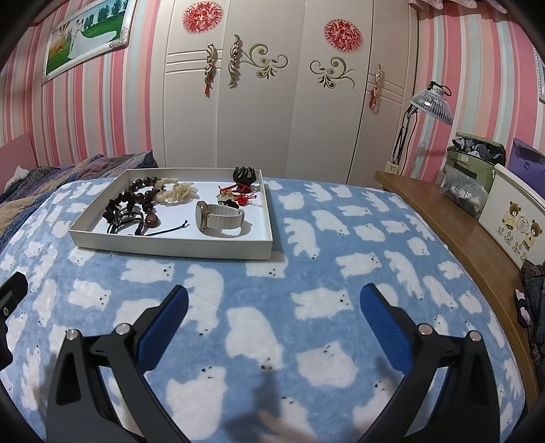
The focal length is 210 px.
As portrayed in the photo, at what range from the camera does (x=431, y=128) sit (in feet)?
2.999

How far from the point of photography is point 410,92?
97.0cm

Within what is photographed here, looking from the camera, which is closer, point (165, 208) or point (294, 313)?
point (294, 313)

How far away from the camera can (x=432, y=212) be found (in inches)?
19.41

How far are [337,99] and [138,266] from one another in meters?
1.189

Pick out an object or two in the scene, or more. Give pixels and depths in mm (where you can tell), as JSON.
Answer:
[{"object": "cream scrunchie", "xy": [175, 191], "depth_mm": 352}, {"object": "wooden ledge", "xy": [460, 225]}, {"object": "white strap", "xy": [218, 215]}, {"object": "thin black tie", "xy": [170, 229]}, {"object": "bear-print box", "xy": [518, 222]}, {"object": "blue bear-print blanket", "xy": [324, 273], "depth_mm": 274}]

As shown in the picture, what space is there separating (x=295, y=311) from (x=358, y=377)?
104mm

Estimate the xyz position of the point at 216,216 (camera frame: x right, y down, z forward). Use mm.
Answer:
(-81, -10, 289)

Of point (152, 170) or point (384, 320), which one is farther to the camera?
point (152, 170)

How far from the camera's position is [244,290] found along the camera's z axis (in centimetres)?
23.7

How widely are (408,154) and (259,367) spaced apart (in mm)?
1508

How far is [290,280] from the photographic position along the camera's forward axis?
257 millimetres

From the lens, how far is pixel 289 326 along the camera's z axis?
0.203 m

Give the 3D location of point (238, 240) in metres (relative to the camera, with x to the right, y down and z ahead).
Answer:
(-0.043, 0.021, 0.255)

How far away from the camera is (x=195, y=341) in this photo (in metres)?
0.173

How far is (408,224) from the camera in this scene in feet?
1.311

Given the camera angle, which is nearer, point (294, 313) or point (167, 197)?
point (294, 313)

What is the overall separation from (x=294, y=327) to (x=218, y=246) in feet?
0.439
